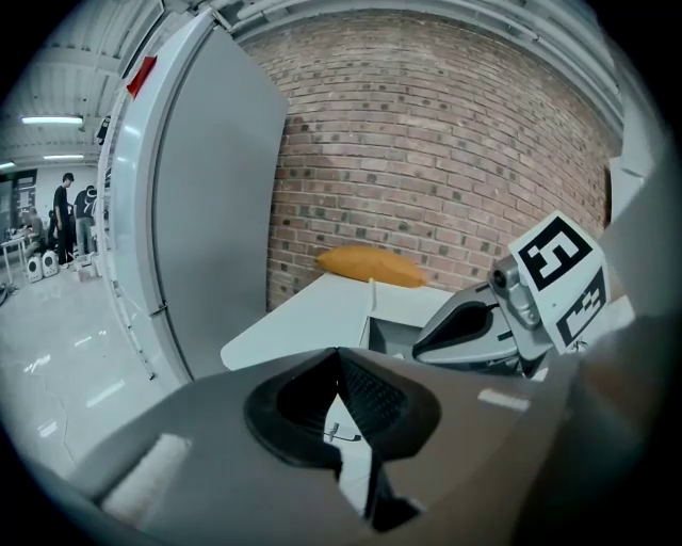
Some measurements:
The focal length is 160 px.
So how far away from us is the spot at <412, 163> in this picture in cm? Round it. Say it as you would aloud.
fifty-six centimetres

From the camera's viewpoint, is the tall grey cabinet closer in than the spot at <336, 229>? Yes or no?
yes

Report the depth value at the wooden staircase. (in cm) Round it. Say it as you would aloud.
not in frame

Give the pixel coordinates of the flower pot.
no flower pot in this image

